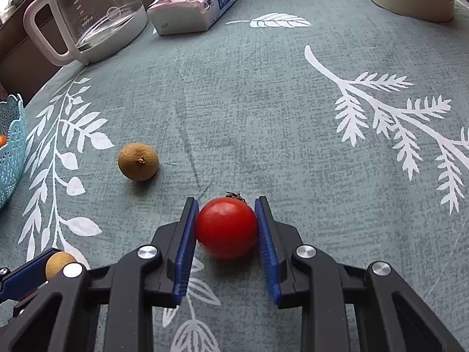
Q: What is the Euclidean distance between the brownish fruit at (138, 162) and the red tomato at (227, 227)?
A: 3.3 inches
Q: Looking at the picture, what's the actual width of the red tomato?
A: 1.1 inches
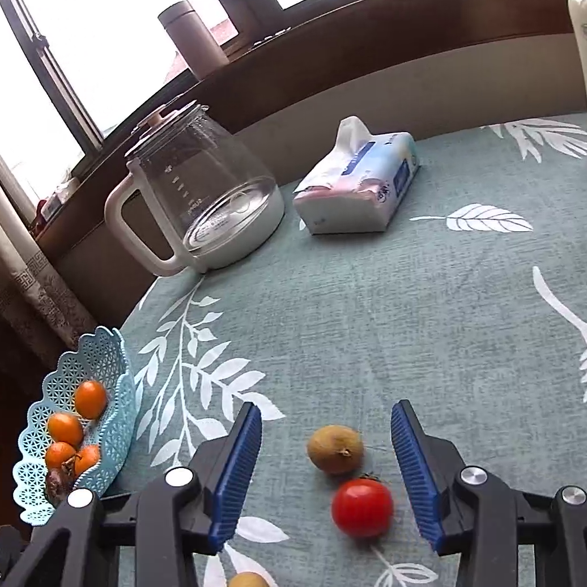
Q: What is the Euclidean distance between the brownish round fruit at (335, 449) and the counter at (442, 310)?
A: 4.4 inches
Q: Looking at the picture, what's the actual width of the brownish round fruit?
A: 1.2 inches
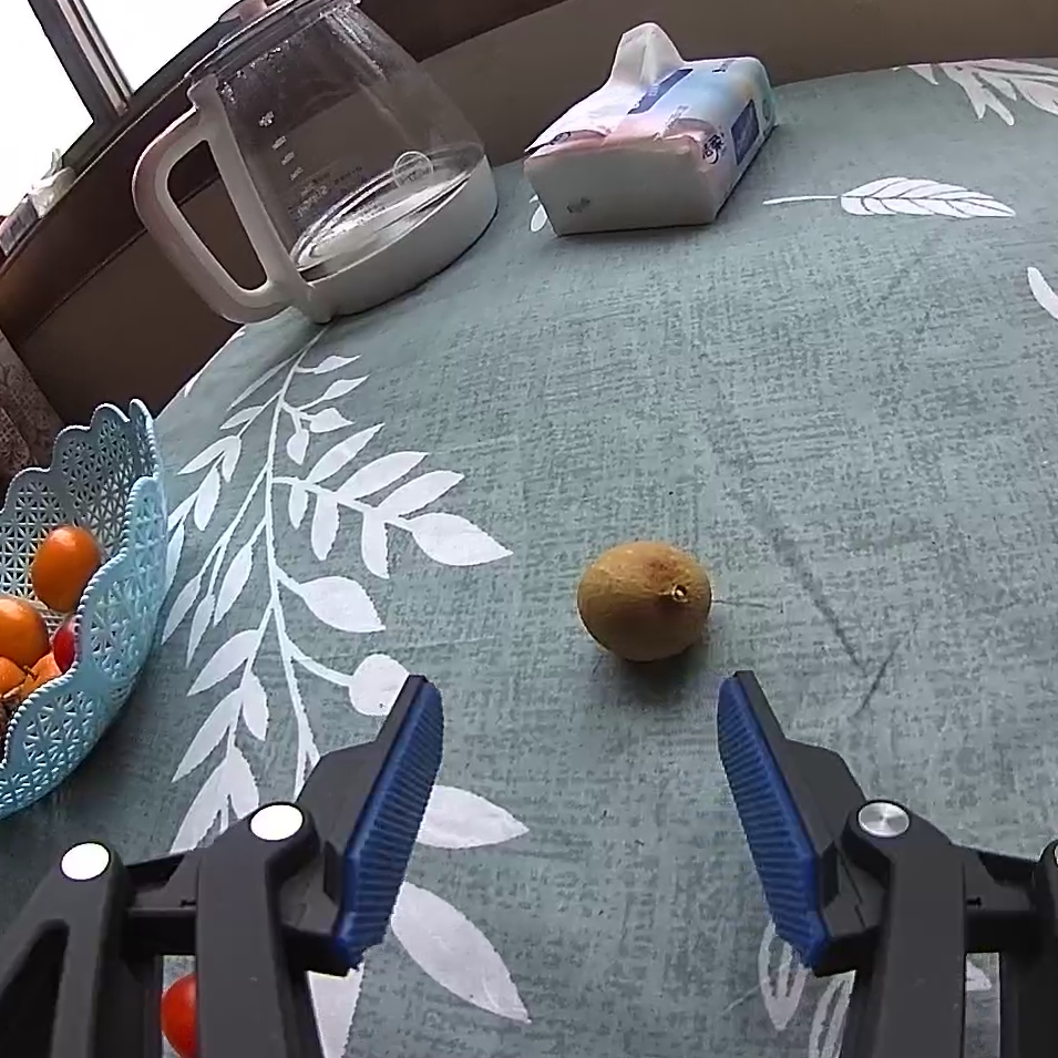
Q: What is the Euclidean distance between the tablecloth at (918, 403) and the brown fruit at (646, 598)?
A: 3.8 inches
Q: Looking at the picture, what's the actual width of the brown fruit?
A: 1.2 inches
